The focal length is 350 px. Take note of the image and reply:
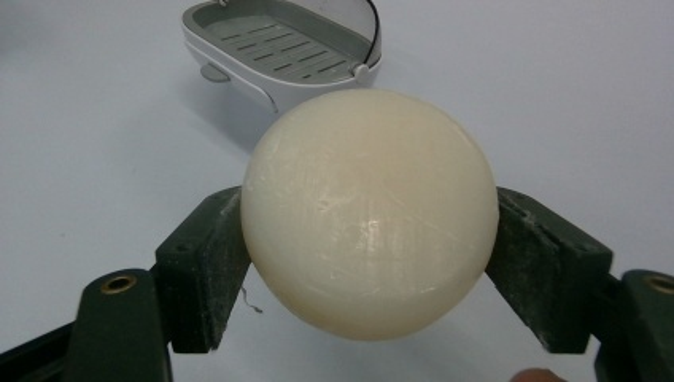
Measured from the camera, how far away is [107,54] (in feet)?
0.96

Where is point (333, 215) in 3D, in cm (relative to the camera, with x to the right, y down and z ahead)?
(-0.1, 0.5, 7.5)

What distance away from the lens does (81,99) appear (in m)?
0.26

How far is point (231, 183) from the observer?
0.21 meters

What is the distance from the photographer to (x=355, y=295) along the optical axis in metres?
0.07

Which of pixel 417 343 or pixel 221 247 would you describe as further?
pixel 417 343

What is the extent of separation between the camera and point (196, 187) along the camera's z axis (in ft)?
0.69

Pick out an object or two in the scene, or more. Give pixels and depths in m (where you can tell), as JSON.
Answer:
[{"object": "ball", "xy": [369, 210], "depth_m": 0.075}, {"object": "dish", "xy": [283, 51]}]

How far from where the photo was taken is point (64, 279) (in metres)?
0.18

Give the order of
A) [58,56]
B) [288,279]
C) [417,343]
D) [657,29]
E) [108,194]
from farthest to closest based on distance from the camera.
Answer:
[58,56]
[657,29]
[108,194]
[417,343]
[288,279]

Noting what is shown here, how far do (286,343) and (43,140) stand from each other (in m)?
0.23

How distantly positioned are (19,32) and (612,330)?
467 mm

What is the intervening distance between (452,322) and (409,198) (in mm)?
106

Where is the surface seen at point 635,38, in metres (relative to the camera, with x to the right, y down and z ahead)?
(0.214, -0.108, 0.246)

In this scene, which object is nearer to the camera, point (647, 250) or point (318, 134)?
point (318, 134)

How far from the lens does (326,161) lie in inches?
3.16

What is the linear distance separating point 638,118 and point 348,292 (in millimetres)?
236

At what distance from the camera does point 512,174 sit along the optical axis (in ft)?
0.64
